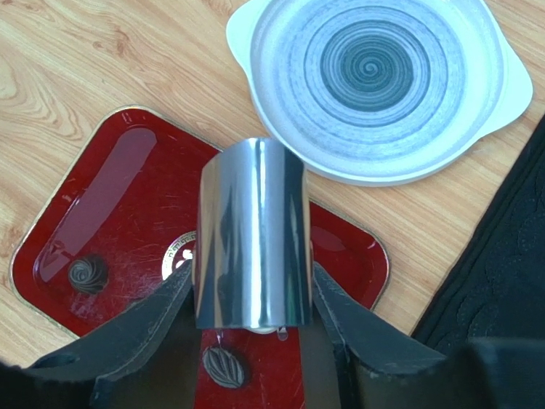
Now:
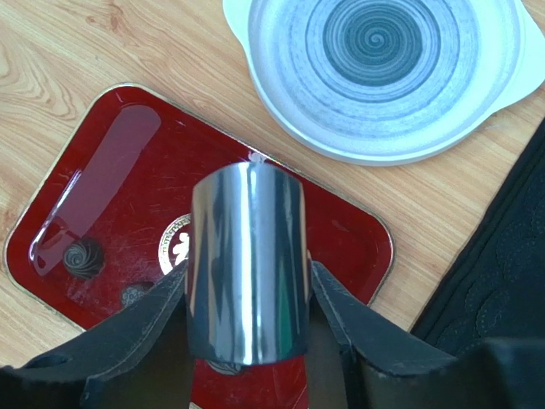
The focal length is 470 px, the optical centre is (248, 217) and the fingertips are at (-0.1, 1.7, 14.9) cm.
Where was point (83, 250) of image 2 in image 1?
[89, 266]
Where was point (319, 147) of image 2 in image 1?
[317, 168]
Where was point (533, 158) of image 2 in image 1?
[518, 179]
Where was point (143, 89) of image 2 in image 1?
[148, 112]
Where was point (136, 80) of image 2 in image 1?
[141, 103]
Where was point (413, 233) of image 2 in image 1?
[407, 251]
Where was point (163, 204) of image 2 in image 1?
[167, 222]
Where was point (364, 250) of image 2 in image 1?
[360, 267]
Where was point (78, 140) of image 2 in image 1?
[84, 159]
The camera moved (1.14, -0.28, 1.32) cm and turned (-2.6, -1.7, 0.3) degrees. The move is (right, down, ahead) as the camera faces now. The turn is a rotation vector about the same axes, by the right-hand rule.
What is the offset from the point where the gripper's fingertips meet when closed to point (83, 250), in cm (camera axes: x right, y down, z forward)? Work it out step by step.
Match in image 1: (89, 266)
Lens distortion: small
Without the rotation = (89, 266) rotated by (2.6, 1.7, -0.3) degrees = (105, 245)
Shift in x = 105 - 83 = 22 px
Pixels from centre = 105 - 248 = -143 px
Depth = (focal length × move right - pixels from centre × move ahead) / shift = (470 × 1.14 - (-143) × 1.32) / 22 = (535.8 - (-188.76)) / 22 = 724.56 / 22 = 32.9 cm
Right of the camera = (x - centre x) × depth / focal length = (83 - 248) × 32.9 / 470 = -11.6 cm
Down from the camera = (y - centre y) × depth / focal length = (250 - 217) × 32.9 / 470 = 2.3 cm
From the fingertips = (right, down, depth) - fingertips = (-11.6, 2.3, 32.9) - (-0.1, 1.7, 14.9) = (-11.5, 0.6, 18.0) cm
Between the fingers? no
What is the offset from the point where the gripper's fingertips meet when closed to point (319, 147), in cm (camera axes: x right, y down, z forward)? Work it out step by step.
Match in image 1: (317, 168)
Lens distortion: small, but the point shifts too little to triangulate reliably
Depth ≈ 31.9 cm
Right of the camera = (x - centre x) × depth / focal length = (319 - 248) × 31.9 / 470 = 4.8 cm
Down from the camera = (y - centre y) × depth / focal length = (147 - 217) × 31.9 / 470 = -4.8 cm
From the fingertips = (right, down, depth) - fingertips = (4.8, -4.8, 31.9) - (-0.1, 1.7, 14.9) = (4.9, -6.5, 17.0) cm
Between the fingers? no
